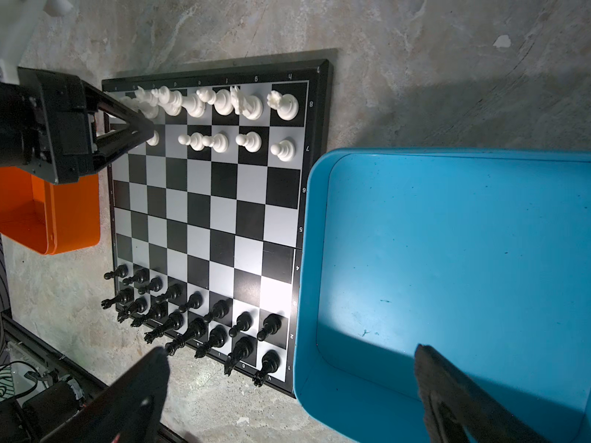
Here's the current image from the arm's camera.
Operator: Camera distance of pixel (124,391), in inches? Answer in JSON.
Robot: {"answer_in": 3.0}
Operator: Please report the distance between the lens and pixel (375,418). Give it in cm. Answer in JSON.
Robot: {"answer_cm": 19.2}
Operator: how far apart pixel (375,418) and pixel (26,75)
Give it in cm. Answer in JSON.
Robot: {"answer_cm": 32.2}
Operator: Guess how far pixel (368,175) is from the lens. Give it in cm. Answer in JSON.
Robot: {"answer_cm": 19.9}
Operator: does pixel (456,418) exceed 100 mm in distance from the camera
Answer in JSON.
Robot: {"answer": false}
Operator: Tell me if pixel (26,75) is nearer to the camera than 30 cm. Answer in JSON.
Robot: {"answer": true}
